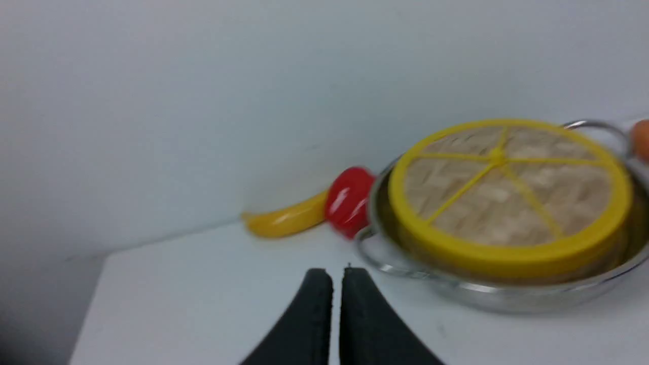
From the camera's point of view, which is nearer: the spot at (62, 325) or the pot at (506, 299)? The pot at (506, 299).
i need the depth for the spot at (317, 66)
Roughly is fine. Roughly 54 centimeters.
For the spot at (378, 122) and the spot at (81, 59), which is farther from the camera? The spot at (378, 122).
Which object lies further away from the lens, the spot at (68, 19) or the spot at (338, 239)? The spot at (338, 239).
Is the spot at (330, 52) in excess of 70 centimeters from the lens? No.
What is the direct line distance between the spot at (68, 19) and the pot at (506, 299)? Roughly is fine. Roughly 50 centimeters.
